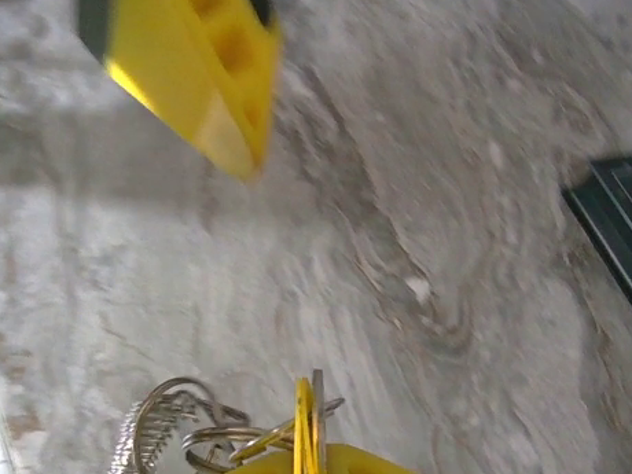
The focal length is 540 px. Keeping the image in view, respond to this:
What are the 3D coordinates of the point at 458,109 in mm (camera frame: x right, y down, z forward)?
(139, -125, 538)

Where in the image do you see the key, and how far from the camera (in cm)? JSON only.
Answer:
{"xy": [304, 445], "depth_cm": 7.1}

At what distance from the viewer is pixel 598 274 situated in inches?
17.93

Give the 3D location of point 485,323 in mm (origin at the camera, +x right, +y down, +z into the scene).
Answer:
(128, 66, 404)

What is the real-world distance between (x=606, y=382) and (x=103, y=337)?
0.362m

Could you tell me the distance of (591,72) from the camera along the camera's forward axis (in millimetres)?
623

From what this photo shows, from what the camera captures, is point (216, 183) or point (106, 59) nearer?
point (106, 59)

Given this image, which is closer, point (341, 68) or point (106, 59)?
point (106, 59)

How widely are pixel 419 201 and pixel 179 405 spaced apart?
0.844ft

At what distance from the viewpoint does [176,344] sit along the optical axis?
347 millimetres

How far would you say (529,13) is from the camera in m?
0.665

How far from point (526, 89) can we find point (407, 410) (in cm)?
38.6

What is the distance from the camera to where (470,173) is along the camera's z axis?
0.491 m

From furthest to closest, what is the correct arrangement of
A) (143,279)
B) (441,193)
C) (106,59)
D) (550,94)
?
(550,94)
(441,193)
(143,279)
(106,59)

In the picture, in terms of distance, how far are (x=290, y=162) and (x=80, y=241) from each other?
0.177m

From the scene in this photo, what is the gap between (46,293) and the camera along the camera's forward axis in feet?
1.142

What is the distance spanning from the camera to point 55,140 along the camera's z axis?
1.375 ft

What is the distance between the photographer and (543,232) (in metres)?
0.469
